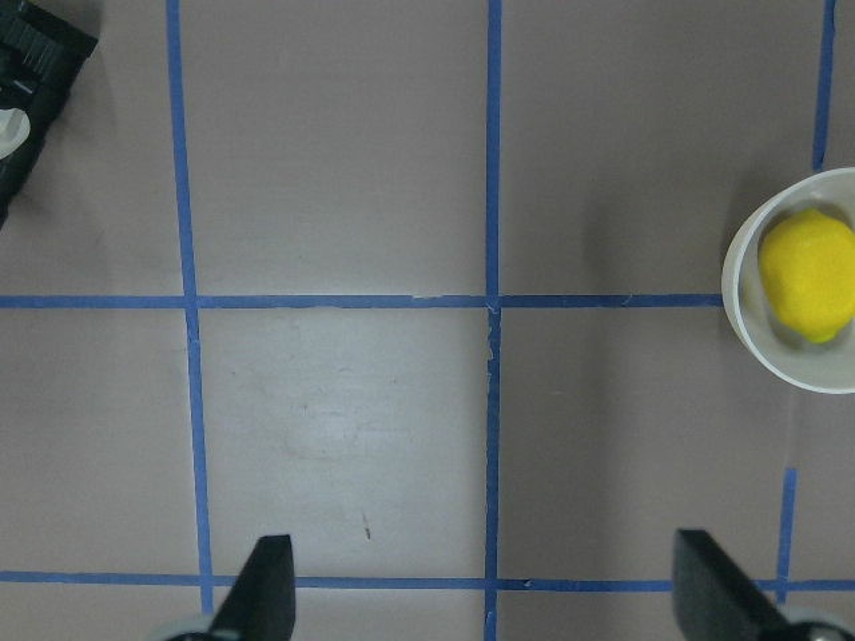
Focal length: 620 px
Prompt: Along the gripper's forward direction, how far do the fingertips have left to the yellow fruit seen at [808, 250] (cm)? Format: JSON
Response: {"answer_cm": 27.4}

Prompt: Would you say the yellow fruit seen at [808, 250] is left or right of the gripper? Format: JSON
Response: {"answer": "right"}

